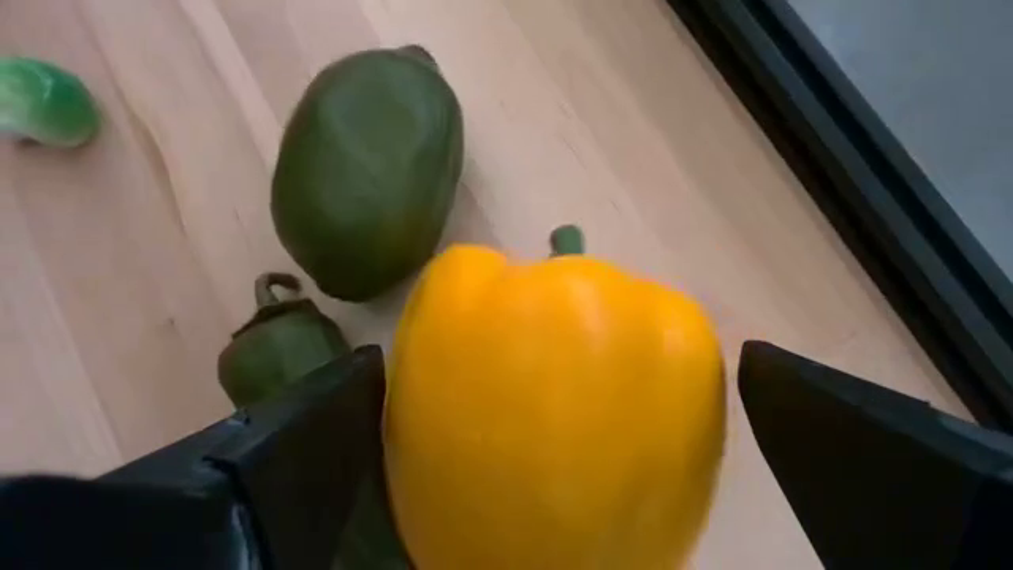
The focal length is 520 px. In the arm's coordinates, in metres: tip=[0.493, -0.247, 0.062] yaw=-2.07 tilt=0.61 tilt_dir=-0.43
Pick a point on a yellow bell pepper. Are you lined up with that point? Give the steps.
Yellow bell pepper: at (554, 420)
Spot straight below the gripper: (554, 371)
Gap right in the picture ≈ -0.001 m
Gap up in the picture ≈ -0.009 m
Picture right, in the arm's axes = (cos(yaw), sin(yaw)) = (cos(-2.07), sin(-2.07)) = (-0.479, -0.878)
Picture up, in the arm's axes = (-sin(yaw), cos(yaw)) = (0.878, -0.479)
Move = gap right × picture right + gap up × picture up = -0.001 × (-0.479, -0.878) + (-0.009) × (0.878, -0.479) = (-0.007, 0.005) m
Target = tip + move = (0.493, -0.247) + (-0.007, 0.005) = (0.486, -0.242) m
Length of the move = √((-0.007)² + 0.005²) = 0.009 m
Lined up (within 0.02 m)? 0.009 < 0.02, so yes
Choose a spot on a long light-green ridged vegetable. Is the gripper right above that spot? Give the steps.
Long light-green ridged vegetable: at (48, 103)
Spot straight below the gripper: (554, 371)
Gap right in the picture ≈ -0.167 m
Gap up in the picture ≈ 0.091 m
Picture right, in the arm's axes = (cos(yaw), sin(yaw)) = (cos(-2.07), sin(-2.07)) = (-0.479, -0.878)
Picture up, in the arm's axes = (-sin(yaw), cos(yaw)) = (0.878, -0.479)
Move = gap right × picture right + gap up × picture up = -0.167 × (-0.479, -0.878) + 0.091 × (0.878, -0.479) = (0.160, 0.103) m
Target = tip + move = (0.493, -0.247) + (0.160, 0.103) = (0.653, -0.144) m
Length of the move = √(0.160² + 0.103²) = 0.190 m
Lined up (within 0.02 m)? 0.190 ≥ 0.02, so no
